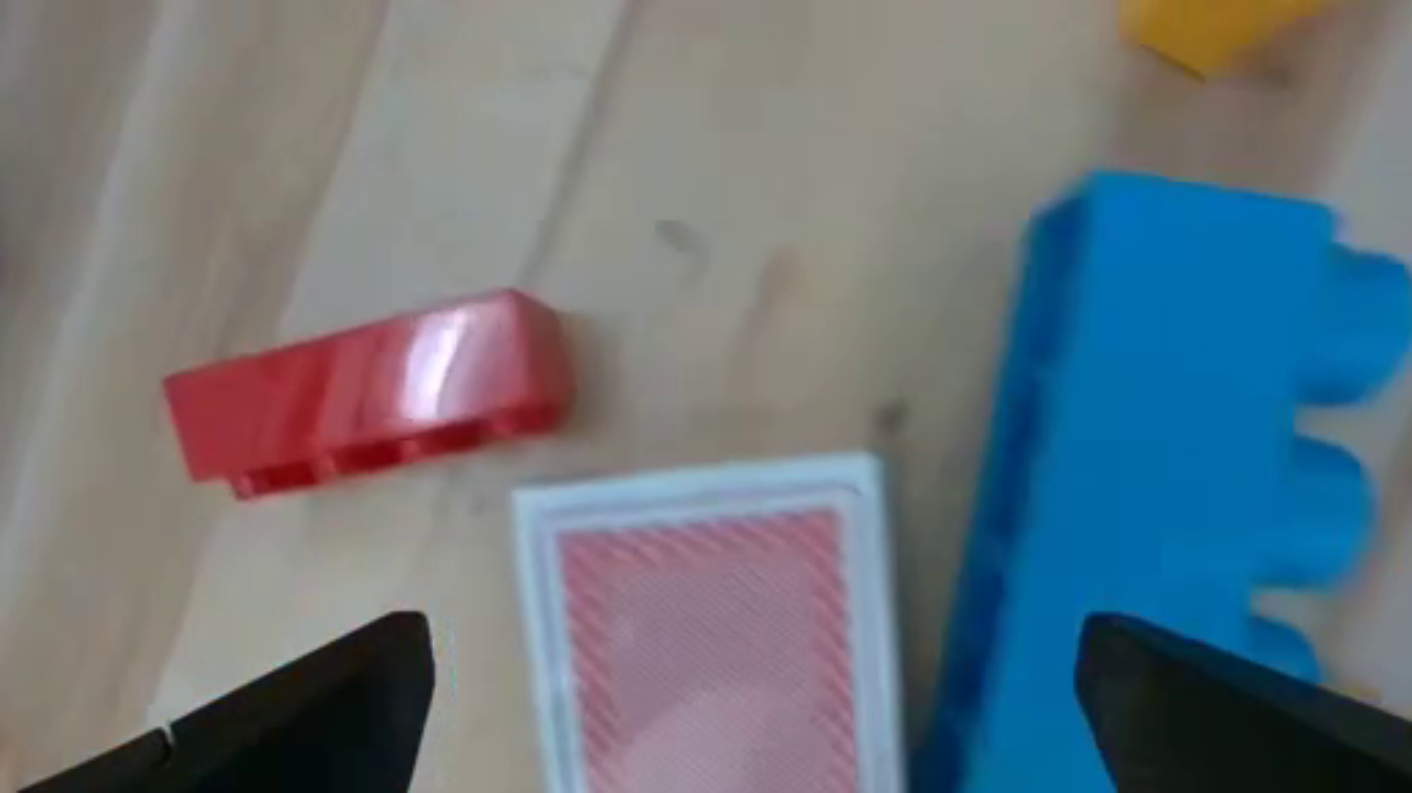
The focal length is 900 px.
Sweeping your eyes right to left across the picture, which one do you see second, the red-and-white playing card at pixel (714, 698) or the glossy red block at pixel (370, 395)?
the glossy red block

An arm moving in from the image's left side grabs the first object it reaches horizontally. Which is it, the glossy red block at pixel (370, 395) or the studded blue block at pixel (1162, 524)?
the glossy red block

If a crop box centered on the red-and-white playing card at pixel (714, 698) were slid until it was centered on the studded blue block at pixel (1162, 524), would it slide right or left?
right

